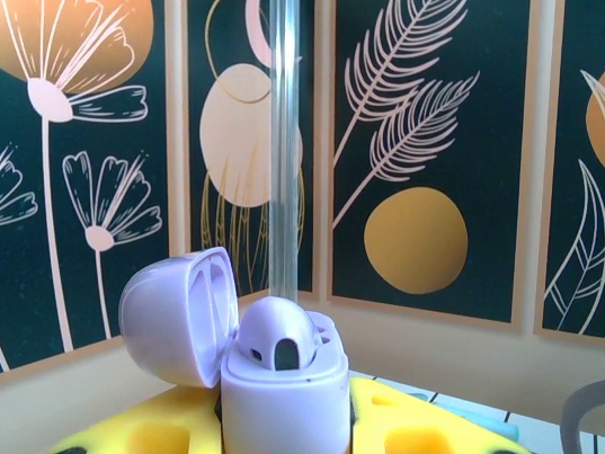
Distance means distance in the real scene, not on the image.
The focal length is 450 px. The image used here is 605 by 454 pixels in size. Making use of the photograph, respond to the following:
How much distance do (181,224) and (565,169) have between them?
0.56m

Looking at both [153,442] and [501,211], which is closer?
[153,442]

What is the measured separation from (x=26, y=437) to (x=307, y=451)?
22.22 inches

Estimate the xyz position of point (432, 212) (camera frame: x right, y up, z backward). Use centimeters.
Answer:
(21.1, 2.4, -73.8)

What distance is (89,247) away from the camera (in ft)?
1.78

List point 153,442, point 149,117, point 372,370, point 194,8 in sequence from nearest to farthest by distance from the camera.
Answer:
point 153,442 → point 149,117 → point 194,8 → point 372,370

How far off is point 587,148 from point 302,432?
0.69 meters

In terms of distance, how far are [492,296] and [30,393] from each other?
25.37 inches

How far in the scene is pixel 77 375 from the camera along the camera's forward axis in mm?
534

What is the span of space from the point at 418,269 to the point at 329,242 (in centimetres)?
17.3

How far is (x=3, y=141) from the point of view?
17.89 inches

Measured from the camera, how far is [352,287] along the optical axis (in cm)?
82.5

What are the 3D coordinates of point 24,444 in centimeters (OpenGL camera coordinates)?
(-31.5, -24.6, -48.0)

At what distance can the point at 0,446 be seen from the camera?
0.46 metres

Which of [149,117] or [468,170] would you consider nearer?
[149,117]

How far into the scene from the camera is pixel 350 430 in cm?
6.9

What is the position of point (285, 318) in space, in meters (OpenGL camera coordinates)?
(-0.003, -0.014, -0.068)

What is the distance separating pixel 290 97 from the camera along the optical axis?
2.772 ft

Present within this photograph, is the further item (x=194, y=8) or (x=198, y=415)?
(x=194, y=8)

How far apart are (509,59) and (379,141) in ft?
0.74

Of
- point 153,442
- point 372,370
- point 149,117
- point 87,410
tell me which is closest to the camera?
point 153,442

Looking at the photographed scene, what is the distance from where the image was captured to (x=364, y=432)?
6.8 cm

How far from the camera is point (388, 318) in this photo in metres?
0.79
